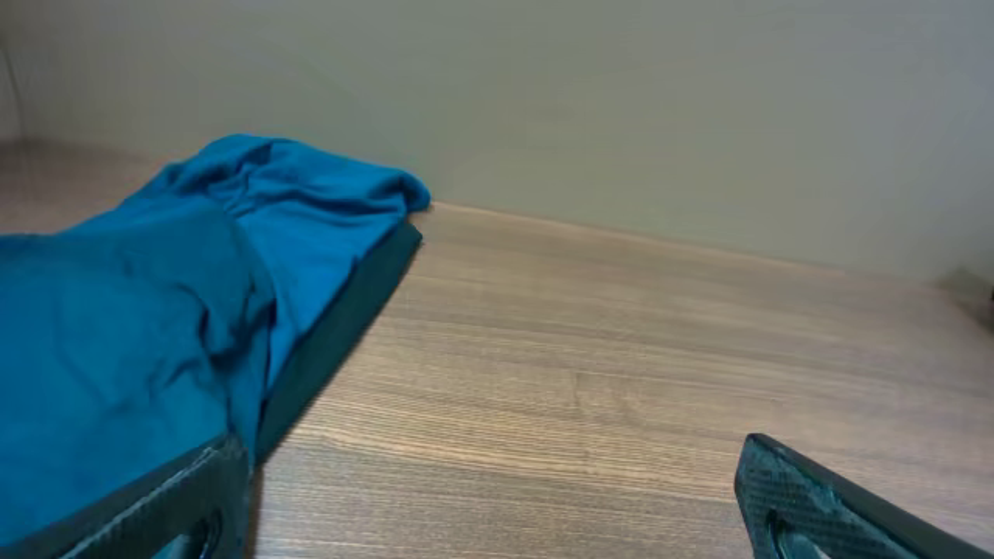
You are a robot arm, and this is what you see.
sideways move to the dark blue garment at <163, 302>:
Left 8 in.
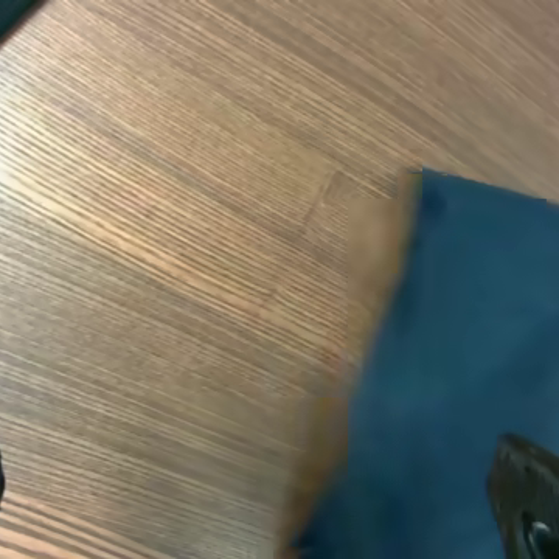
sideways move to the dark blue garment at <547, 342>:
Right 8 in.
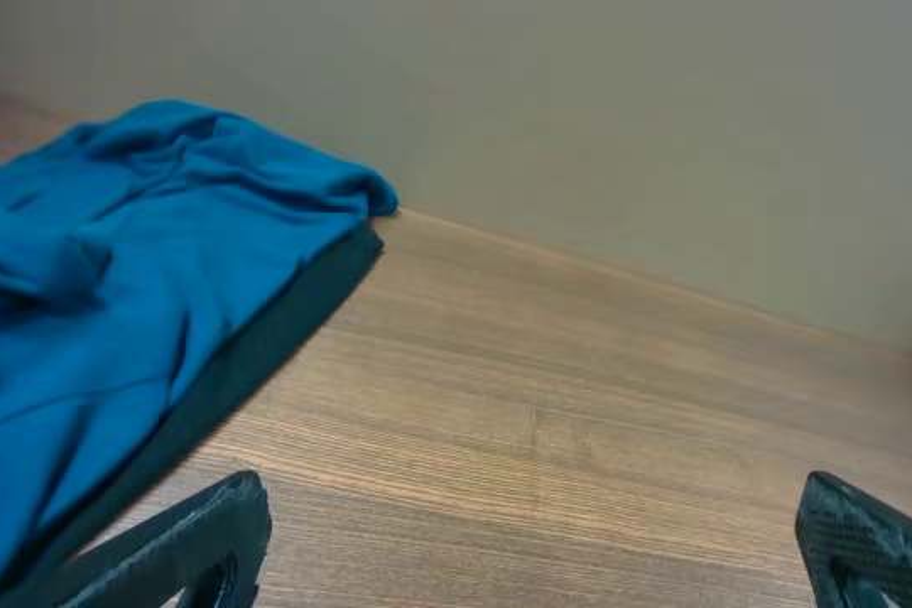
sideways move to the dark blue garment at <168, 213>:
Left 11 in.
